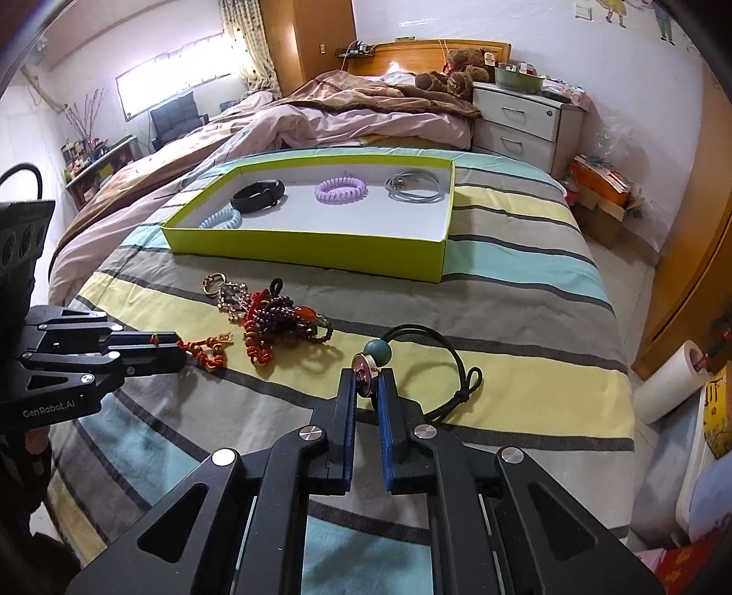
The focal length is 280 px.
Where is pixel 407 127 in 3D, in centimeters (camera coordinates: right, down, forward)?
(15.5, -64.1, 84.7)

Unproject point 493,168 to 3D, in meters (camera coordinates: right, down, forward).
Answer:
(0.165, -0.176, 0.300)

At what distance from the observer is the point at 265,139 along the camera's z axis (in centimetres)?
65.0

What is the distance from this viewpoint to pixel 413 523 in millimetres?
93

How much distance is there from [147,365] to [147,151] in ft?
9.412

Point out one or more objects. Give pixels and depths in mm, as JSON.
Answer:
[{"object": "metal disc", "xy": [363, 374], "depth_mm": 121}, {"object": "white nightstand", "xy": [525, 123], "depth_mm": 774}]

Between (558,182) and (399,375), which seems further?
(558,182)

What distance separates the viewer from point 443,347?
5.94 inches

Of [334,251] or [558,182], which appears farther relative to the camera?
[558,182]

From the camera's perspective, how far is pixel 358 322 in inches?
6.63

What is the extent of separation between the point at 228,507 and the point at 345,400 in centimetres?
5.6

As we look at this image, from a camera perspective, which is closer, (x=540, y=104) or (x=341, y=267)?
(x=341, y=267)

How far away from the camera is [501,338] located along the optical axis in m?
0.148

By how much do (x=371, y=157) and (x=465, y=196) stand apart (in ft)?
0.357

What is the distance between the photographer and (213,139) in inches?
39.48

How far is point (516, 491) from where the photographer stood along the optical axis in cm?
5.1

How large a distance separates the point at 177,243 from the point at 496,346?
29.4 centimetres

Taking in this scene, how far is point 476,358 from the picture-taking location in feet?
0.469
